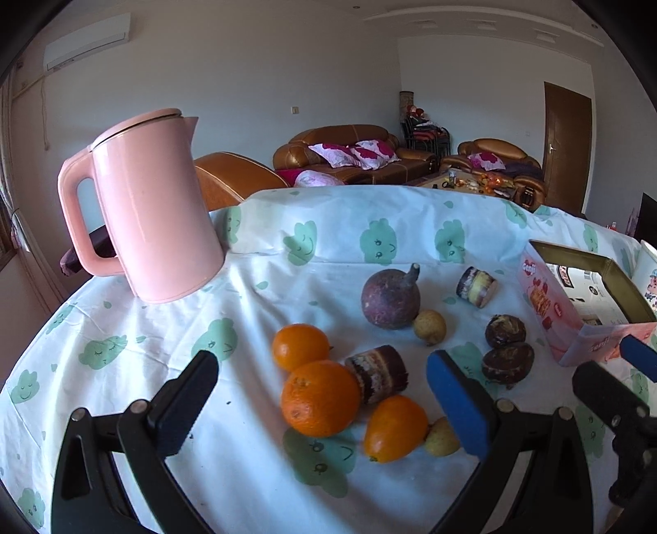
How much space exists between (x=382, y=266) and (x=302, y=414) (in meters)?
0.20

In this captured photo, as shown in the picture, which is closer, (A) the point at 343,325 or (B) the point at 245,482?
(B) the point at 245,482

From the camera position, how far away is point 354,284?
258mm

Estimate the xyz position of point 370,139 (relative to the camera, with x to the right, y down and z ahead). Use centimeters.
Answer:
(63.8, -185.3, 286.4)

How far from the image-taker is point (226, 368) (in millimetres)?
173

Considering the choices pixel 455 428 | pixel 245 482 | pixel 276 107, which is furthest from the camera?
pixel 276 107

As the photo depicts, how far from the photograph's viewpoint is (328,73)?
236.3 cm

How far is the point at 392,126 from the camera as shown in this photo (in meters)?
3.55

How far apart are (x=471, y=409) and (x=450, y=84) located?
4752 mm

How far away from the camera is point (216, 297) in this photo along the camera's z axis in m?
0.25

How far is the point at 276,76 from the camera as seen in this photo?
197.6 centimetres

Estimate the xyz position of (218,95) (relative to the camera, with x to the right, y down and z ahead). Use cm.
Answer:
(-94.1, -169.8, 168.4)

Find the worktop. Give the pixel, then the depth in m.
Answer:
(255, 321), 0.215 m

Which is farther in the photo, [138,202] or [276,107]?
[276,107]

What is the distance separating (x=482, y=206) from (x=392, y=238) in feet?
0.45

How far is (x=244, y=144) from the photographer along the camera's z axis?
2.12 m

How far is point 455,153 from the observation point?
11.214 feet

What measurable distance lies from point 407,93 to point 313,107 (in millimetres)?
2280
